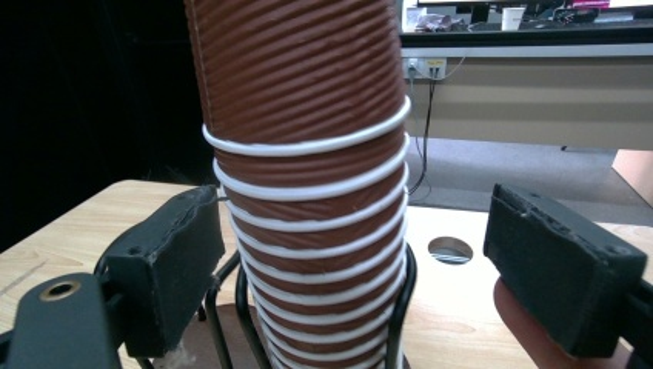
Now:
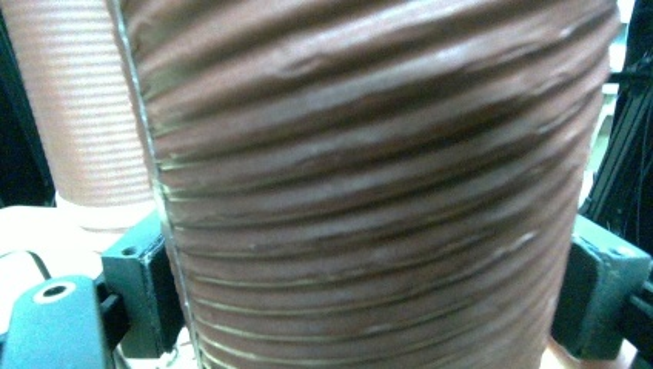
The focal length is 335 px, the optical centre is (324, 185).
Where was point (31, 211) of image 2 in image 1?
[140, 185]
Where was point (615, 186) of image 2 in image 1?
out of view
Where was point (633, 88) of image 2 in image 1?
out of view
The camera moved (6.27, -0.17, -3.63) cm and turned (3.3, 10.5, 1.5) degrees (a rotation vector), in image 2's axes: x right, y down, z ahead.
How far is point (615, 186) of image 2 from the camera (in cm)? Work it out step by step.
Same point in image 1: out of view, so can't triangulate
Depth by eye ≈ 111.1 cm
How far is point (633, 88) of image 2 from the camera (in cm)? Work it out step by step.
Same point in image 1: out of view, so can't triangulate
Depth by eye ≈ 101.1 cm
